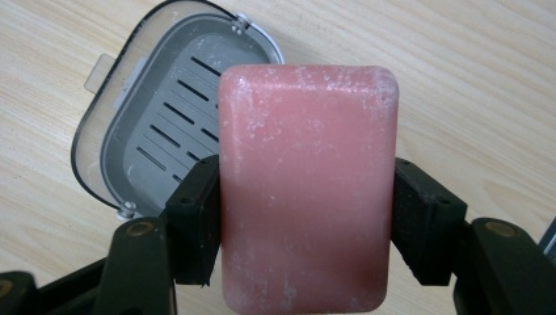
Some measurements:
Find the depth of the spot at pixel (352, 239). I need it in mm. 79 millimeters
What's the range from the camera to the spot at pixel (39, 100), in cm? 20.6 centimeters
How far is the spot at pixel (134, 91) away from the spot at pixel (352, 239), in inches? 6.0 inches
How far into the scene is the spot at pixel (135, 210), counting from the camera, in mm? 163 millimeters
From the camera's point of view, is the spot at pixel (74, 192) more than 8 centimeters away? yes
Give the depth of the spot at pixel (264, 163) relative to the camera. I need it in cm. 7.7 centimeters
